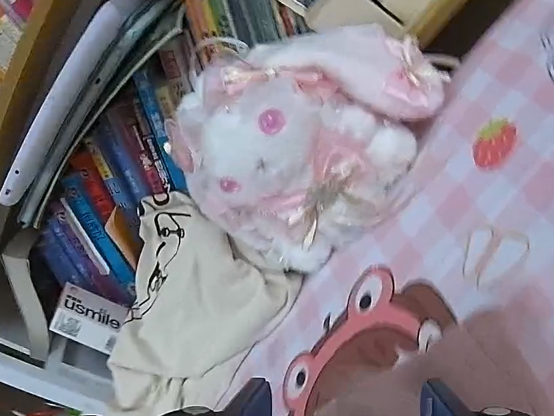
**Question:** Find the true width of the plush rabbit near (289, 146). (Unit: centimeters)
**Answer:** 17.4 centimeters

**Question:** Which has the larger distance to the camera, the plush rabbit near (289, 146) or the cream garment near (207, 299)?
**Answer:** the cream garment

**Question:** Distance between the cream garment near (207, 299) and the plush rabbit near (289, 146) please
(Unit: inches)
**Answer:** 7.9 inches

